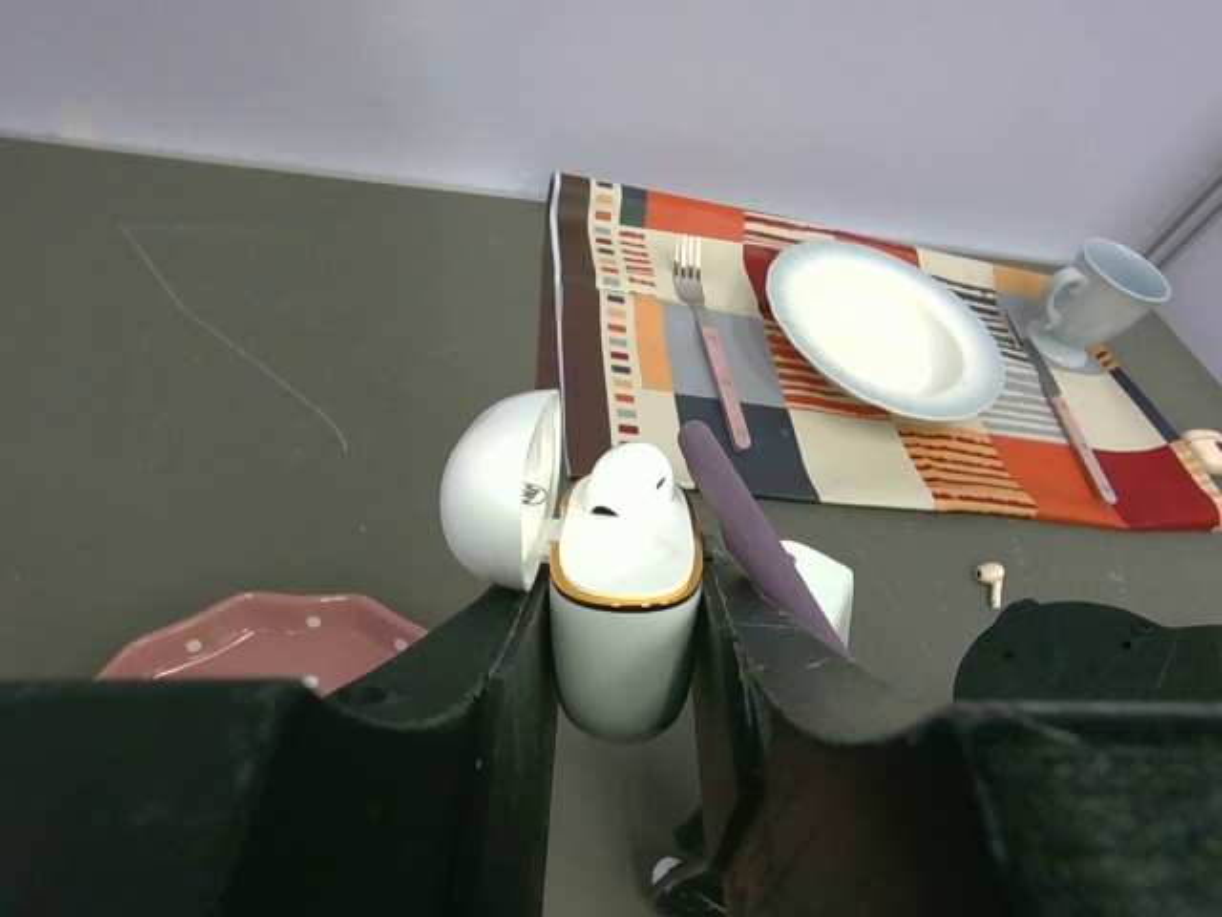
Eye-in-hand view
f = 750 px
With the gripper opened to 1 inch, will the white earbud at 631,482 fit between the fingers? yep
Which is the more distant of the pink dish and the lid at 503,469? the pink dish
